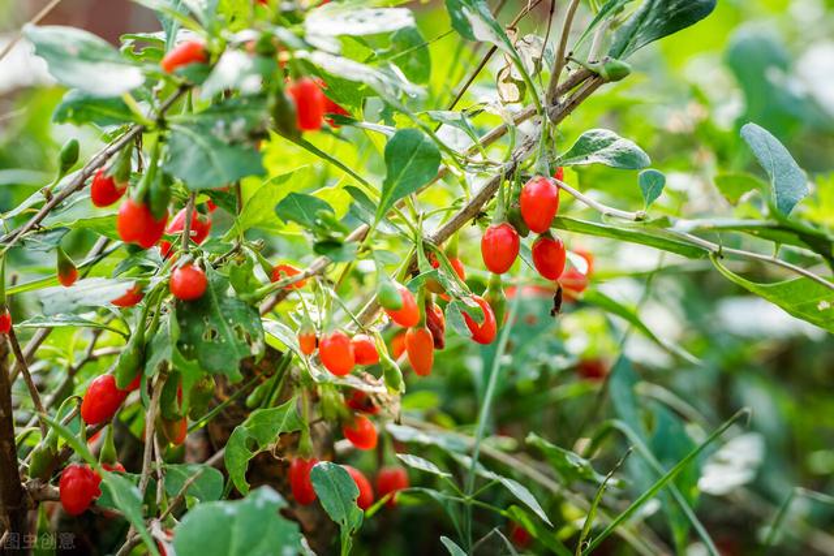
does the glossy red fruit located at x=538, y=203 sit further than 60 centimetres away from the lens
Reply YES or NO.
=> NO
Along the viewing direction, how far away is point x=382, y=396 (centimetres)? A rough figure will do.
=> About 37 centimetres
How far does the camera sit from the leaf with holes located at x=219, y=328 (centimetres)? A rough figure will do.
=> About 34 centimetres
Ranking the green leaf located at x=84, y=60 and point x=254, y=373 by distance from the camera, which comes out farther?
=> Point x=254, y=373
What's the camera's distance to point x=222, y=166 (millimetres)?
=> About 302 millimetres
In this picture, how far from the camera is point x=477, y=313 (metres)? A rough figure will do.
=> About 0.36 metres
